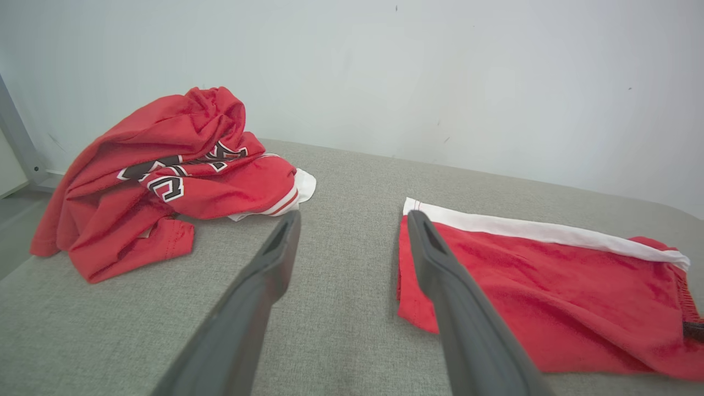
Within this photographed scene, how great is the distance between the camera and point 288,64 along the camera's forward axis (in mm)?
570

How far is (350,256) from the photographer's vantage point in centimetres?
24.8

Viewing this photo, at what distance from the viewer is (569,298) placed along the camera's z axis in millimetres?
232

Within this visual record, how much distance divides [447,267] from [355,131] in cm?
58.4

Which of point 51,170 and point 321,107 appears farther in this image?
point 51,170

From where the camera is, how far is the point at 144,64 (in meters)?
0.578

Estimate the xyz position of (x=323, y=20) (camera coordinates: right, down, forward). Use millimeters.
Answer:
(-50, -335, 527)

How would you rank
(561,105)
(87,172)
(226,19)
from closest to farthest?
1. (87,172)
2. (226,19)
3. (561,105)

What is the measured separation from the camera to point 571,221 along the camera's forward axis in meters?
0.358

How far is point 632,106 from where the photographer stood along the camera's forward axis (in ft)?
1.907

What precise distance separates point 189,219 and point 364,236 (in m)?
0.174

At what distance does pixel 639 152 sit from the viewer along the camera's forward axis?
63.0 centimetres

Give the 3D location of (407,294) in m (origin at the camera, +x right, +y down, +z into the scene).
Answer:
(0.047, 0.085, 0.217)

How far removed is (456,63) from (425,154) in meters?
0.209

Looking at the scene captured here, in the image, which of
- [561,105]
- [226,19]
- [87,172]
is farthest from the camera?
[561,105]

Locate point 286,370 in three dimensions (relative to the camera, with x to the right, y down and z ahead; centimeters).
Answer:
(-4.0, 11.7, 17.2)

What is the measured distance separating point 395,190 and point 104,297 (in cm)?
30.3

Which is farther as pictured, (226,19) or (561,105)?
(561,105)

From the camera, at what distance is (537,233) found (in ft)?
0.962

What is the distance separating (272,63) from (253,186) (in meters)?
0.406

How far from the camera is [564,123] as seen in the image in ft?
1.992

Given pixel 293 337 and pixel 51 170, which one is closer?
pixel 293 337

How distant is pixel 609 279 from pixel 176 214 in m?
0.434
